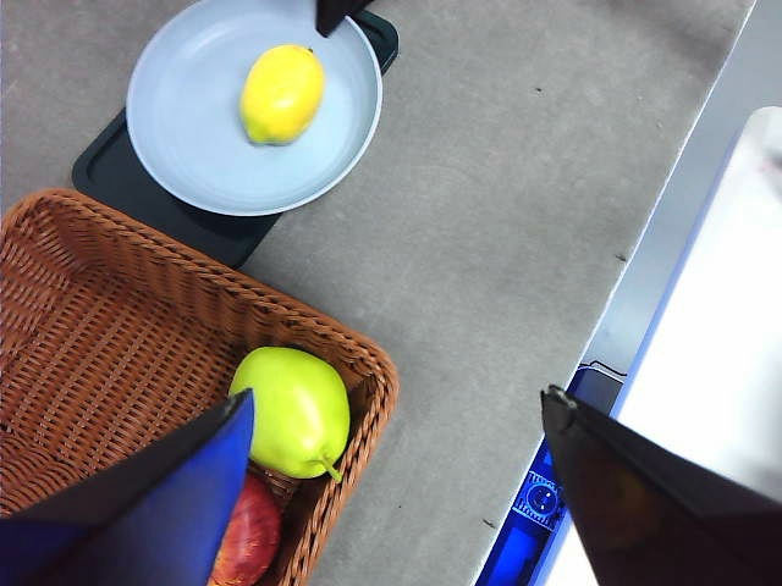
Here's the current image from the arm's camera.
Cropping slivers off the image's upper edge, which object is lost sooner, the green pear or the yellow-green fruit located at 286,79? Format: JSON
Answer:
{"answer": "the yellow-green fruit"}
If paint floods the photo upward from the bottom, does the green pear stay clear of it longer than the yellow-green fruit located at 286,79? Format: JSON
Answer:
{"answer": "no"}
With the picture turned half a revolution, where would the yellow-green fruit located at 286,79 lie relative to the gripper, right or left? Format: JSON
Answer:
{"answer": "right"}
